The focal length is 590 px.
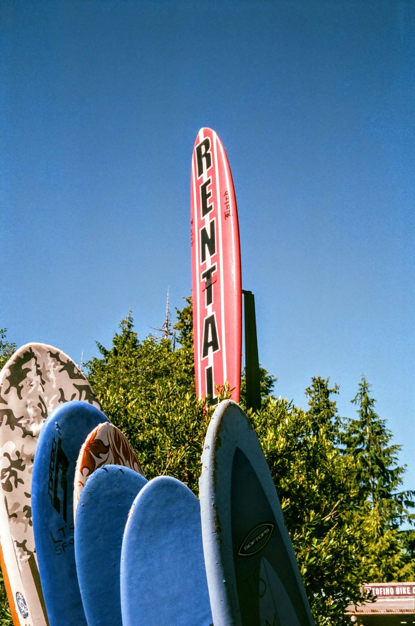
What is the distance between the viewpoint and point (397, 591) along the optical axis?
16.2 meters

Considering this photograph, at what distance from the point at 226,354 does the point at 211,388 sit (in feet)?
1.97

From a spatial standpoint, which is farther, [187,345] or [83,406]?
[187,345]

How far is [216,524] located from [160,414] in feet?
17.8

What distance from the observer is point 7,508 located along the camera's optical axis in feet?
14.2

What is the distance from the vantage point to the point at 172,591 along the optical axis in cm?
318

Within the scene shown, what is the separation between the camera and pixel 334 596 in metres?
7.23

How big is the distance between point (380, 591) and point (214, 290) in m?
12.4

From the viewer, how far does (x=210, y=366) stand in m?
8.05

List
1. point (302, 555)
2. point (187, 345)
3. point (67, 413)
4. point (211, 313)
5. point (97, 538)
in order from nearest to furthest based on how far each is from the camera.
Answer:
point (97, 538) < point (67, 413) < point (302, 555) < point (211, 313) < point (187, 345)

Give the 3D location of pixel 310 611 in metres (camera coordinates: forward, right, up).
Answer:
(3.26, 0.57, -1.66)

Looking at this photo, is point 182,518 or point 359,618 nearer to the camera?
point 182,518

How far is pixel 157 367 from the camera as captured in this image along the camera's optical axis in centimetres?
2128

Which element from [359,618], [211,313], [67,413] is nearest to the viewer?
[67,413]

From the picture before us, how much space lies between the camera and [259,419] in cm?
816

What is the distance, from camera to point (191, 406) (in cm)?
777

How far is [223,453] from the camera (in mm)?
2771

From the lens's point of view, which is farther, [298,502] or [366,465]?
[366,465]

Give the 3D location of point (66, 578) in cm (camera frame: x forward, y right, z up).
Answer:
(376, -90, -170)

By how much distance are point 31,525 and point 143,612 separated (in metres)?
1.61

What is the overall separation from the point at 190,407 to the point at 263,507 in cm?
476

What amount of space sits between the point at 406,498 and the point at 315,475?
23.3 meters

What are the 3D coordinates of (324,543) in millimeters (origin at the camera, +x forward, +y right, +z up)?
(6895, 1372, -2708)
